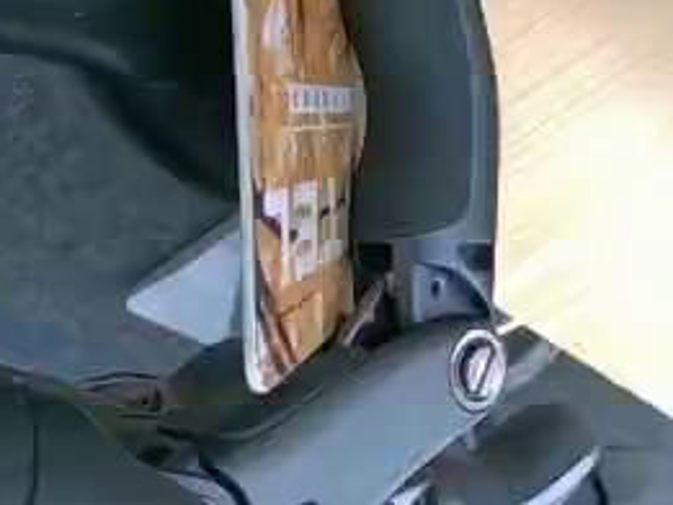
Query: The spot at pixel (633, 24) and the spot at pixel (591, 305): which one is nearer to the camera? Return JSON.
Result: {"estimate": "spot at pixel (633, 24)"}
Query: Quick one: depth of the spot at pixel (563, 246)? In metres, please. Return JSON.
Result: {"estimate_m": 0.298}
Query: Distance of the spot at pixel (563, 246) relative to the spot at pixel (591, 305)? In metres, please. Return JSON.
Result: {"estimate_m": 0.032}
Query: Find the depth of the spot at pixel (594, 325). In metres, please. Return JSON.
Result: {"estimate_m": 0.332}
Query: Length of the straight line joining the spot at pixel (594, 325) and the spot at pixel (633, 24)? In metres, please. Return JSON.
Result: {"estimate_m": 0.118}
